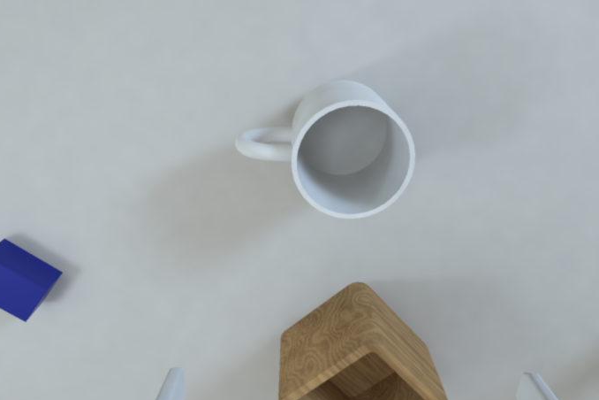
i need the depth for the bin located at <366, 380>
(in mm)
Roughly 431 mm
i need the depth for point <228, 174>
(in mm)
Roughly 349 mm
i need the depth for the block located at <12, 280>
(in mm)
Roughly 355 mm
i need the depth for the mug located at <341, 150>
(in mm)
Roughly 337 mm
i need the depth for point <9, 268>
(in mm)
Roughly 352 mm
Before grasping the block located at <12, 280>, should you move the gripper right?
No
